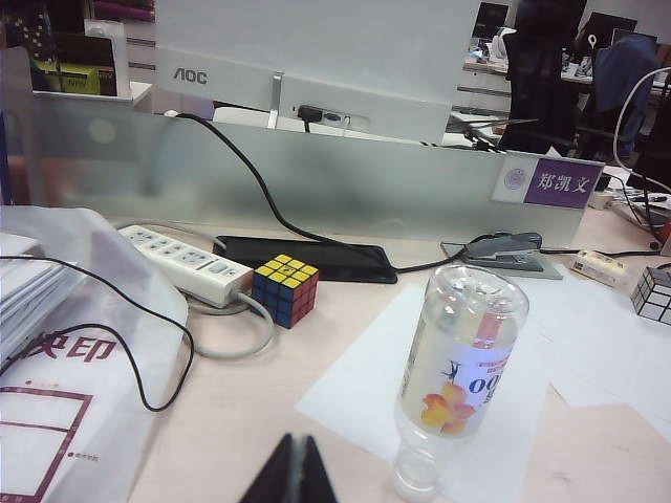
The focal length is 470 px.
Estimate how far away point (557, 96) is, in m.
2.06
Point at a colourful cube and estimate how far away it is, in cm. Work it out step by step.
Location: (284, 288)
Opposite edges: (266, 263), (309, 310)
Span in pixels = √((309 − 266)² + (310 − 263)²) = 64 px
Real span ≈ 7.9 cm
Distance from the camera = focal length × real span ÷ span in pixels = 470 × 7.9 ÷ 64 = 58.0 cm
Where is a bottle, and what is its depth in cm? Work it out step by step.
Location: (460, 367)
Opposite edges: (406, 368), (488, 402)
Span in pixels = √((488 − 406)² + (402 − 368)²) = 89 px
Real span ≈ 5.8 cm
Distance from the camera = focal length × real span ÷ span in pixels = 470 × 5.8 ÷ 89 = 30.6 cm
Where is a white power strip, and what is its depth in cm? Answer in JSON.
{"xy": [184, 263], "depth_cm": 56.4}
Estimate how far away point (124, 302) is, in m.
0.49
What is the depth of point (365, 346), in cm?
55.0
